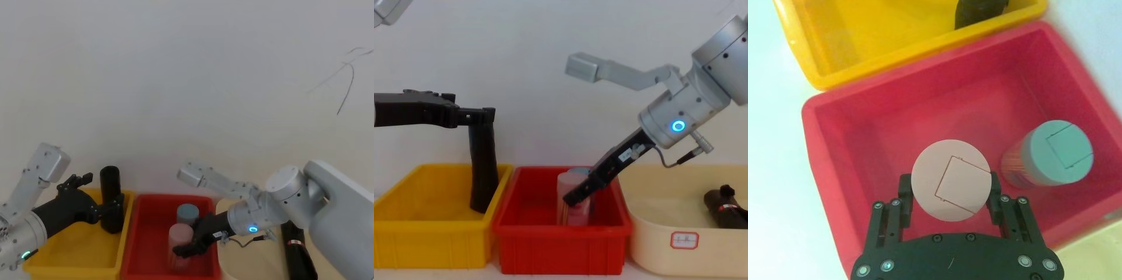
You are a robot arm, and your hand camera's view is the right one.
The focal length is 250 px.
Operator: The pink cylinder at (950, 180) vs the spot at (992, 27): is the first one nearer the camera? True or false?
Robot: true
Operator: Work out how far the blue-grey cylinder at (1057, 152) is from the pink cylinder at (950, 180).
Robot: 0.088 meters
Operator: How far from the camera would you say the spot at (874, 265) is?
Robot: 0.102 meters
